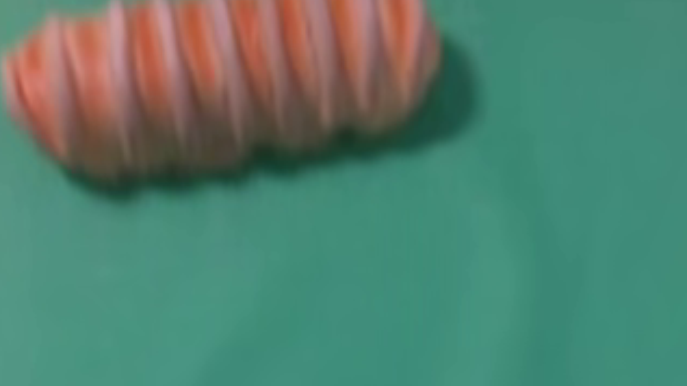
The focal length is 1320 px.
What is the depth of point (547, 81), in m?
0.49
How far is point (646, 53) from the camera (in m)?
0.49
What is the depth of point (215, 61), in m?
0.42
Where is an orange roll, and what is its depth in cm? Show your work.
Location: (219, 70)
Opposite edges: (10, 108), (441, 45)
Apparent size = √((441 - 10)² + (108 - 45)²) = 436 px
Physical size ≈ 14.3 cm
Depth = focal length × physical size / apparent size = 1320 × 14.3 / 436 = 43.3 cm
